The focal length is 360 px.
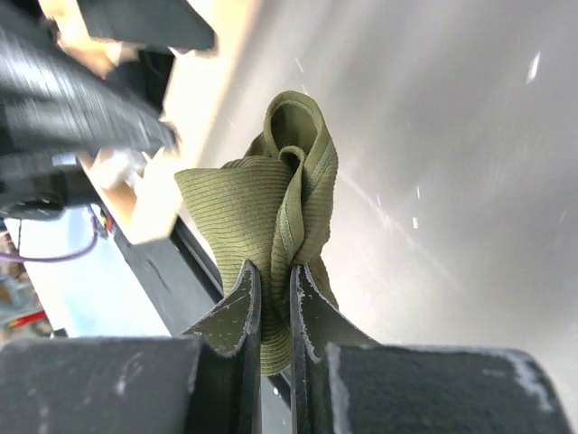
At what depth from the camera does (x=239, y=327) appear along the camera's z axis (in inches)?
3.15

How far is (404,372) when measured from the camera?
1.26 inches

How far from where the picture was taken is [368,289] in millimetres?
273

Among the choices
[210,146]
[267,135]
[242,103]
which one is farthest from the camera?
[210,146]

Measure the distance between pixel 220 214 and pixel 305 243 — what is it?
34 mm

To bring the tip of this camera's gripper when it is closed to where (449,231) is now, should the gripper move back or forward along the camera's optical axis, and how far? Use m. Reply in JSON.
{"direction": "forward", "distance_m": 0.077}

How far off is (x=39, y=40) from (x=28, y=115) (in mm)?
30

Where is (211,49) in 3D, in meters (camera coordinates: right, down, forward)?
(-0.046, -0.101, 0.207)

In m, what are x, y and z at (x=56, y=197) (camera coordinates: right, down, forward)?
(-0.294, -0.028, 0.443)

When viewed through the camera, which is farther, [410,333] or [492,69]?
[410,333]

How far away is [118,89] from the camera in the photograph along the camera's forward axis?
130 mm

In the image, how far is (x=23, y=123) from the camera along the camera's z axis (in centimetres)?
13.3

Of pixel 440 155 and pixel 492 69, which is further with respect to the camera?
pixel 440 155

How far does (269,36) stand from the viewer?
0.289m

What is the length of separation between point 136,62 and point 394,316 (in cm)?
33.0

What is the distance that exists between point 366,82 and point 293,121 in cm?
11.4

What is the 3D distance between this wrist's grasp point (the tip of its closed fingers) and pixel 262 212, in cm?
2.9

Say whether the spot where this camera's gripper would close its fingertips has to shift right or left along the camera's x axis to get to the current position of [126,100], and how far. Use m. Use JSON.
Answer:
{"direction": "left", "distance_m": 0.057}

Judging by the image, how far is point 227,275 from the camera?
14.4 centimetres

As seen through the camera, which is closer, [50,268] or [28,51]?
[28,51]

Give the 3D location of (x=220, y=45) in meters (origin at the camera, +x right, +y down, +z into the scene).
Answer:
(-0.057, -0.146, 0.295)

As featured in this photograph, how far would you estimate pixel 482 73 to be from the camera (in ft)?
0.652

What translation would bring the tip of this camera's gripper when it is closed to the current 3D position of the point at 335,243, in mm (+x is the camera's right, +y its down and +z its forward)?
(41, -1, 136)

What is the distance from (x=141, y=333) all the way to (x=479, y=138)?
52.0cm

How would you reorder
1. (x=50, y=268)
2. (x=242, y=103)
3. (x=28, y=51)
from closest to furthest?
(x=28, y=51)
(x=242, y=103)
(x=50, y=268)

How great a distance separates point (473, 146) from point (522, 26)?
0.064 m

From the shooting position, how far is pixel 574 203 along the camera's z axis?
0.183 m
